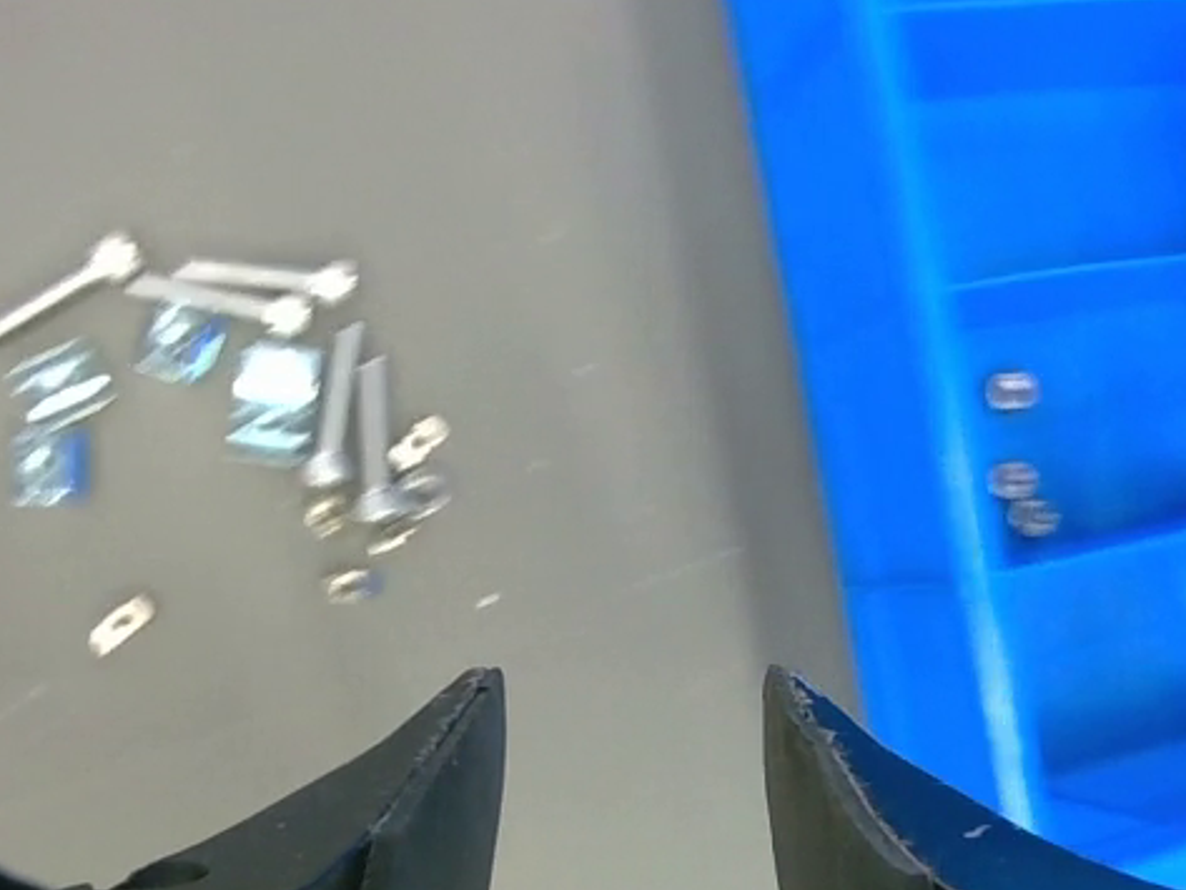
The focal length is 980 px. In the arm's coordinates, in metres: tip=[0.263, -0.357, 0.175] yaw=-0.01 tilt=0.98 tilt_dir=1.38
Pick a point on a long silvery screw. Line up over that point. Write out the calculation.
Long silvery screw: at (324, 470)
Spot straight below the gripper: (503, 670)
Offset right in the image ~ -0.055 m
Offset up in the image ~ 0.058 m
Image right, in the arm's axes = (cos(yaw), sin(yaw)) = (cos(-0.01), sin(-0.01)) = (1.000, -0.010)
Image up, in the arm's axes = (-sin(yaw), cos(yaw)) = (0.010, 1.000)
Move = offset right * image right + offset up * image up = -0.055 * (1.000, -0.010) + 0.058 * (0.010, 1.000) = (-0.054, 0.059) m
Target = tip + move = (0.263, -0.357) + (-0.054, 0.059) = (0.209, -0.298) m
Distance to move = sqrt((-0.054)**2 + 0.059**2) = 0.080 m
Lined up before the move (within 0.02 m)? 0.080 >= 0.02, so no
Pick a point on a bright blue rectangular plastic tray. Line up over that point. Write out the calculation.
Bright blue rectangular plastic tray: at (1122, 181)
Spot straight below the gripper: (503, 670)
Offset right in the image ~ 0.224 m
Offset up in the image ~ 0.177 m
Image right, in the arm's axes = (cos(yaw), sin(yaw)) = (cos(-0.01), sin(-0.01)) = (1.000, -0.010)
Image up, in the arm's axes = (-sin(yaw), cos(yaw)) = (0.010, 1.000)
Move = offset right * image right + offset up * image up = 0.224 * (1.000, -0.010) + 0.177 * (0.010, 1.000) = (0.226, 0.175) m
Target = tip + move = (0.263, -0.357) + (0.226, 0.175) = (0.489, -0.182) m
Distance to move = sqrt(0.226**2 + 0.175**2) = 0.286 m
Lined up before the move (within 0.02 m)? 0.286 >= 0.02, so no
